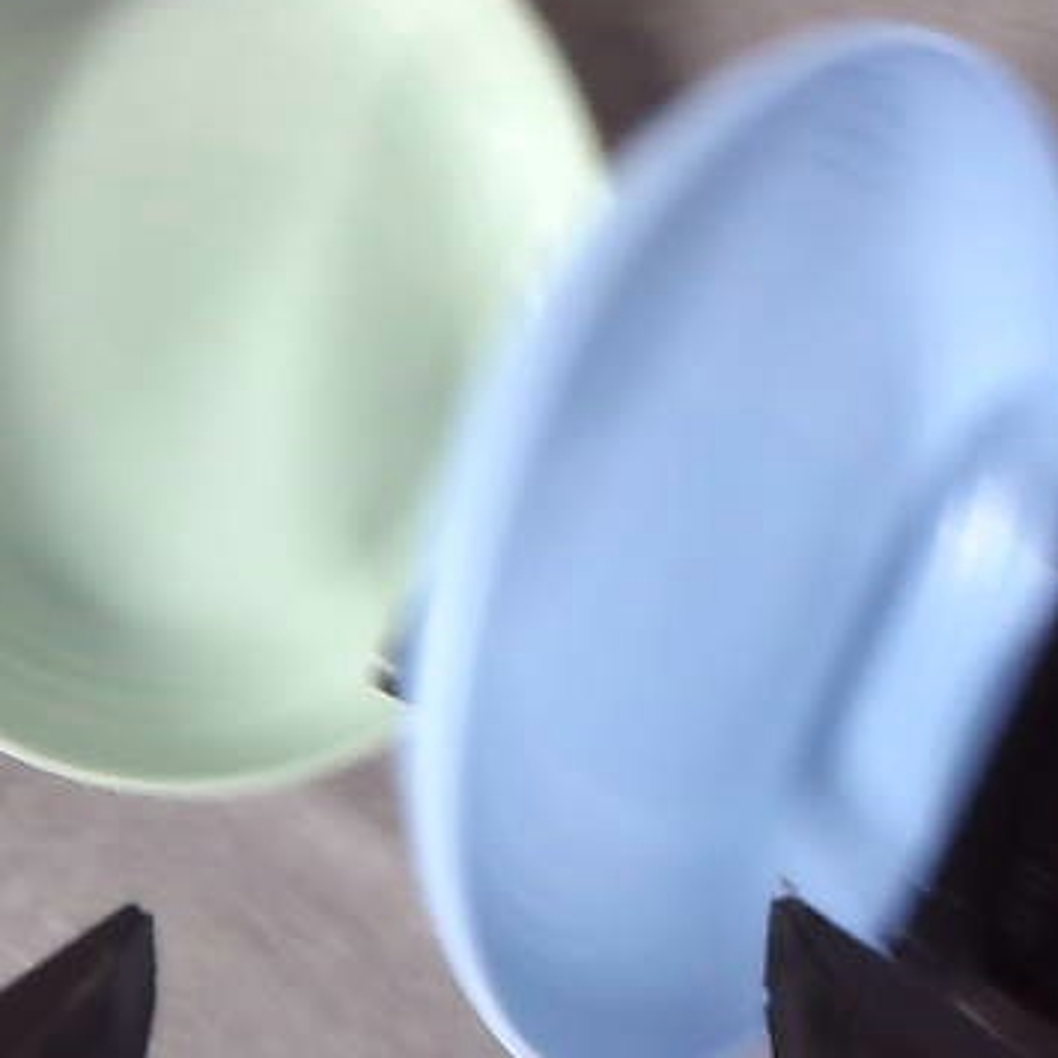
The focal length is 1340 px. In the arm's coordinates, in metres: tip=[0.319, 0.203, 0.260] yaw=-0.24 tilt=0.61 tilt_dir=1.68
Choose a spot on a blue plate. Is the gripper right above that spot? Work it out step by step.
Blue plate: pixel (770, 487)
Where the gripper would land: (624, 920)
Error right in the picture ≈ 0.032 m
Error up in the picture ≈ 0.087 m
Picture right, in the arm's axes = (cos(yaw), sin(yaw)) = (cos(-0.24), sin(-0.24)) = (0.971, -0.238)
Picture up, in the arm's axes = (-sin(yaw), cos(yaw)) = (0.238, 0.971)
Move = error right × picture right + error up × picture up = 0.032 × (0.971, -0.238) + 0.087 × (0.238, 0.971) = (0.052, 0.077) m
Target = tip + move = (0.319, 0.203) + (0.052, 0.077) = (0.371, 0.280) m
Distance to move = √(0.052² + 0.077²) = 0.093 m
Lined up (within 0.02 m)? 0.093 ≥ 0.02, so no
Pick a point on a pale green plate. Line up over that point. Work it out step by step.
Pale green plate: pixel (153, 213)
Where the gripper would land: (624, 920)
Error right in the picture ≈ -0.096 m
Error up in the picture ≈ 0.148 m
Picture right, in the arm's axes = (cos(yaw), sin(yaw)) = (cos(-0.24), sin(-0.24)) = (0.971, -0.238)
Picture up, in the arm's axes = (-sin(yaw), cos(yaw)) = (0.238, 0.971)
Move = error right × picture right + error up × picture up = -0.096 × (0.971, -0.238) + 0.148 × (0.238, 0.971) = (-0.058, 0.167) m
Target = tip + move = (0.319, 0.203) + (-0.058, 0.167) = (0.261, 0.370) m
Distance to move = √((-0.058)² + 0.167²) = 0.177 m
Already lined up (within 0.02 m)? 0.177 ≥ 0.02, so no
